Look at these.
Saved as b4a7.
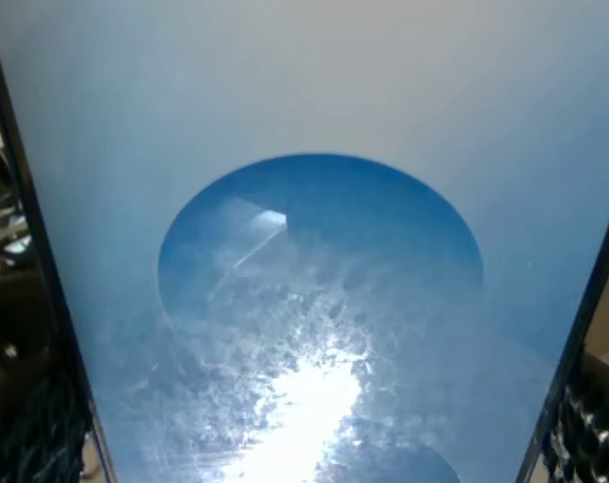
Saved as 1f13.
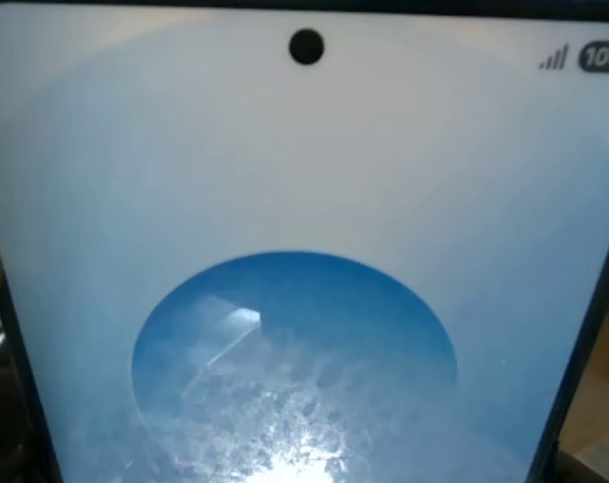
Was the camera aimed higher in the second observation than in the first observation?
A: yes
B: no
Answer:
A
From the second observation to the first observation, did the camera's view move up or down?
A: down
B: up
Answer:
A
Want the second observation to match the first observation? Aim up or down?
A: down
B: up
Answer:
A
